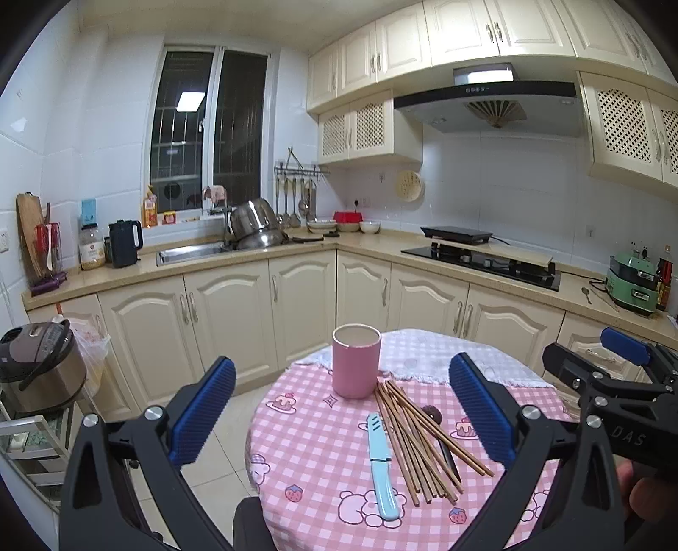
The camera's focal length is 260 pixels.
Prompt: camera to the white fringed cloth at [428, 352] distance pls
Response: 554 millimeters

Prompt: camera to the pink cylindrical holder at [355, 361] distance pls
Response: 396 millimeters

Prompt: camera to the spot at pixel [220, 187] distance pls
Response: 1327 millimeters

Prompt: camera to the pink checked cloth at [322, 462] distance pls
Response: 289 millimeters

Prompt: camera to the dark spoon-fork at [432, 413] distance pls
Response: 375 millimeters

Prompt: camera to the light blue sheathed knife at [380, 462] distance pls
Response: 284 millimeters

